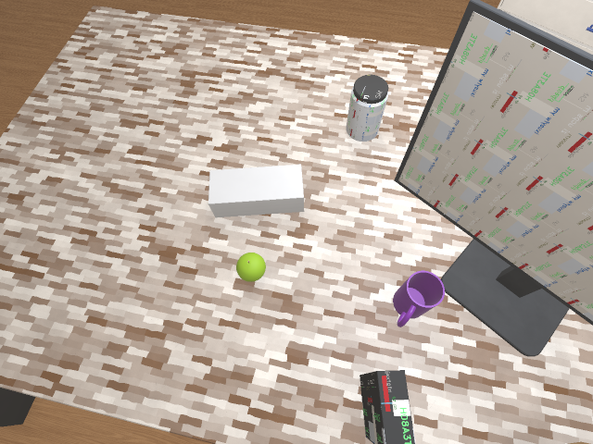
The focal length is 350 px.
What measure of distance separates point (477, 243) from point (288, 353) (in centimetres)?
46.7

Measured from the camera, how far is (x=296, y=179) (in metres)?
0.783

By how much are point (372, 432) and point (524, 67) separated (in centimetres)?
54.8

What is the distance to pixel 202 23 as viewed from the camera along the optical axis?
1.118 meters

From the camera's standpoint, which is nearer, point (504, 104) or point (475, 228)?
point (504, 104)

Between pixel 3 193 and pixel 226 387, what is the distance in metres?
0.729

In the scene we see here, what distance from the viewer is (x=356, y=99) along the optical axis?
796 millimetres

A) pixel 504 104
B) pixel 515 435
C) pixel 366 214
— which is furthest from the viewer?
pixel 366 214

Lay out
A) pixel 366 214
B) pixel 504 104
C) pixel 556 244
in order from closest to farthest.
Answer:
pixel 504 104 → pixel 556 244 → pixel 366 214

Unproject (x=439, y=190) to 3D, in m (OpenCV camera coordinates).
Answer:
(0.264, -0.059, 0.653)

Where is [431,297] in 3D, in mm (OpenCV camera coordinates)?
(262, 147, 687)

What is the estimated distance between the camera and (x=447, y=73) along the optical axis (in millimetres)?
477

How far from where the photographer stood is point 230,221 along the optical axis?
2.692ft

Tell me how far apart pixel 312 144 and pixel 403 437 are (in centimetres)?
66.1

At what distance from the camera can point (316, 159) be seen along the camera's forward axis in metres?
0.887

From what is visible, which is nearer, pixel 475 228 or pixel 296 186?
pixel 475 228

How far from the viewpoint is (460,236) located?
0.790 meters

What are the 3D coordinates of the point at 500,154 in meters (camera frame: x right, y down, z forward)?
(0.291, -0.096, 0.504)

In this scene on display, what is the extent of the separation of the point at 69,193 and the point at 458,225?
2.920 ft

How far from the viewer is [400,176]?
27.98 inches

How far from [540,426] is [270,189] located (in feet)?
2.214

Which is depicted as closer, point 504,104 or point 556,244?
point 504,104

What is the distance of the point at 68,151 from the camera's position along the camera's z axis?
919 millimetres
